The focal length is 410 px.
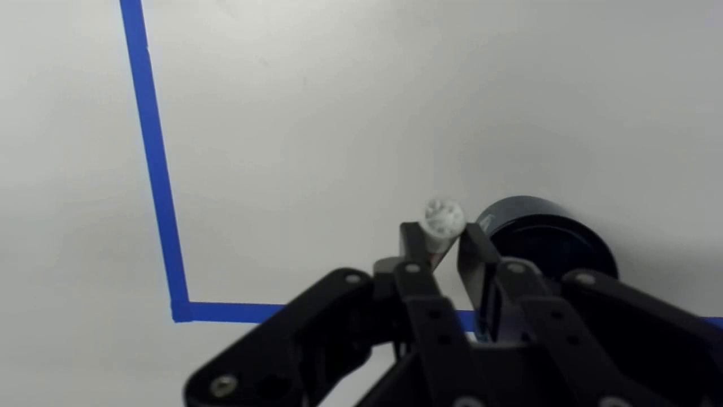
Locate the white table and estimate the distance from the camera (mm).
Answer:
[305,147], 410 mm

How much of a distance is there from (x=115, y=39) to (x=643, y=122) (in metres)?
0.501

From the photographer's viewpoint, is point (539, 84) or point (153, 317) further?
point (153, 317)

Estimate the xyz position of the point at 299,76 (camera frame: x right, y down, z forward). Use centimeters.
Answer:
(-6.1, -12.3, 39.4)

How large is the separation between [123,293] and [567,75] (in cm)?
52.8

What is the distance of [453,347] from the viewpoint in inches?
3.39

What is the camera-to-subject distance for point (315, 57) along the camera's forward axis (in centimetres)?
38.7

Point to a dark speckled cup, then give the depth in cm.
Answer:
[522,210], 31.3 cm

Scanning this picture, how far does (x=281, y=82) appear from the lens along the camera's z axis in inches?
15.71

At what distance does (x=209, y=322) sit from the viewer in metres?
0.485

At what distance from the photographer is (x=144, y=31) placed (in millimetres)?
413

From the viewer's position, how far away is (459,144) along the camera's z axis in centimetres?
38.1

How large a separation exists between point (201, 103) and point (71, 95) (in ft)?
0.498

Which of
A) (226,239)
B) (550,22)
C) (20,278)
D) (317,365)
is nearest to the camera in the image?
(317,365)

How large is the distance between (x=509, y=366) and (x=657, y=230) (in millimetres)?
357

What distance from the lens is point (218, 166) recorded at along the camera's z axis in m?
0.433

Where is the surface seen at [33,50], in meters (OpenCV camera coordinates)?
(-0.350, -0.165, 0.440)

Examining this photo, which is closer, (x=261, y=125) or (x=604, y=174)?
(x=604, y=174)

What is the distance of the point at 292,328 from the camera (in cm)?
9.9
